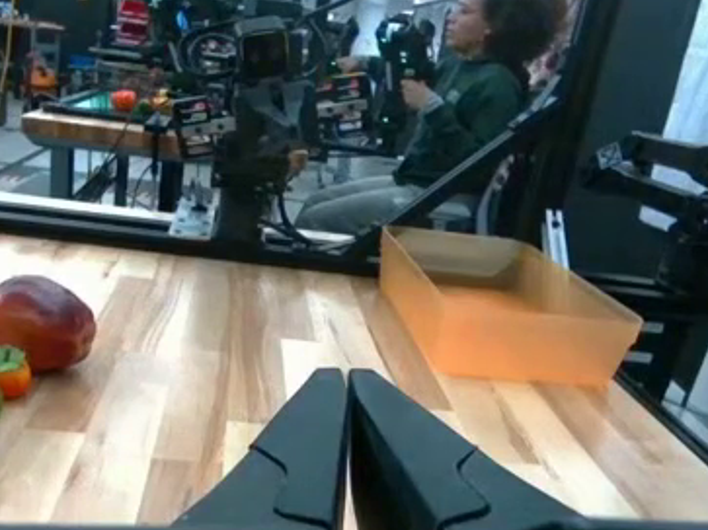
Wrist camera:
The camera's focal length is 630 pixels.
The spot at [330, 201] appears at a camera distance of 210.0 centimetres.
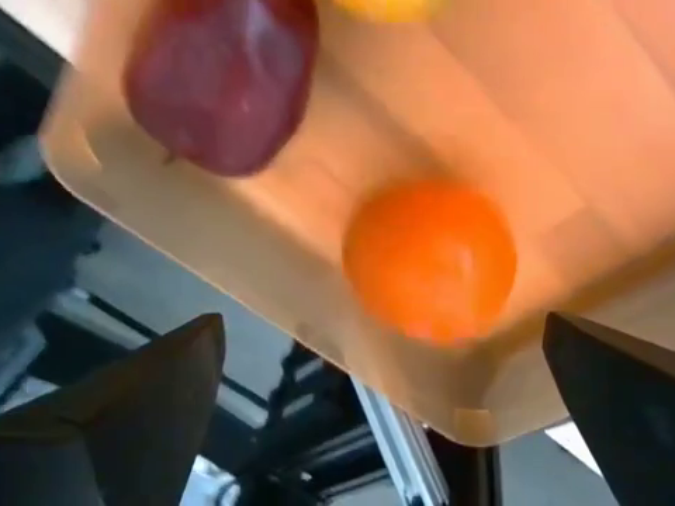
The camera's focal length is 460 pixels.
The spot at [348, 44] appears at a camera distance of 19.5 centimetres.
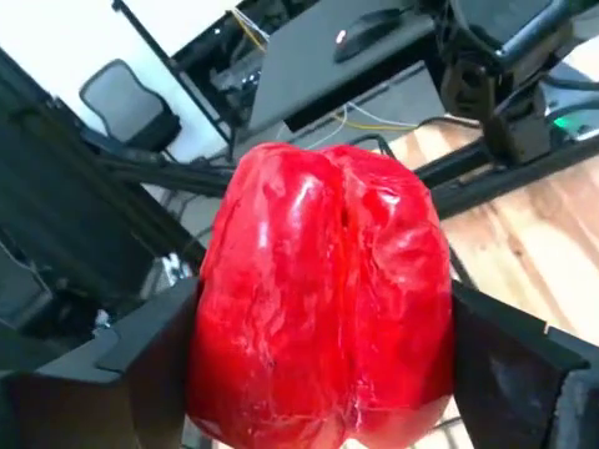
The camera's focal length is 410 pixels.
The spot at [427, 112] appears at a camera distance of 57.1 centimetres.
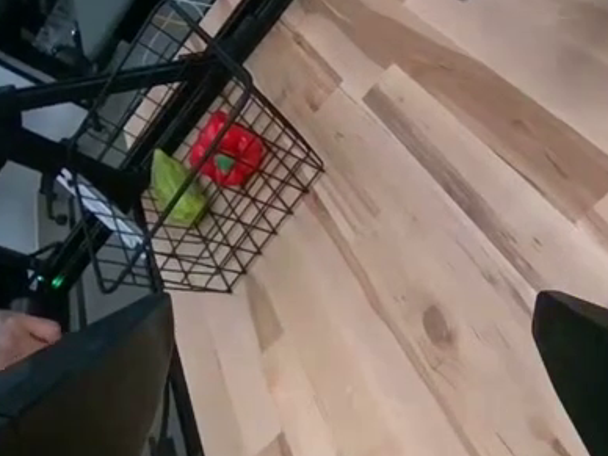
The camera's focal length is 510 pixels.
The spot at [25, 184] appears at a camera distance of 352.0 centimetres.
